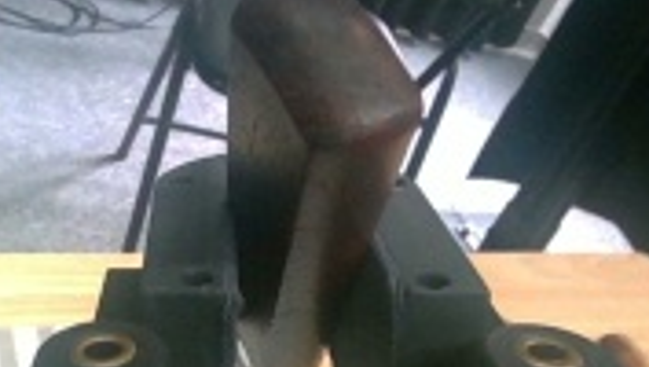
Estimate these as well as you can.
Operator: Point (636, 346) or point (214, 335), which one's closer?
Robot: Point (214, 335) is closest.
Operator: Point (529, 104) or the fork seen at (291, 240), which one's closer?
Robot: The fork seen at (291, 240) is closest.
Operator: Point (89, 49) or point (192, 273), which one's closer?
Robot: Point (192, 273) is closest.
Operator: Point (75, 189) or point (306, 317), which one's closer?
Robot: Point (306, 317) is closest.
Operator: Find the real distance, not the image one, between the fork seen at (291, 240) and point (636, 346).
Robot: Straight line: 60.4 cm.
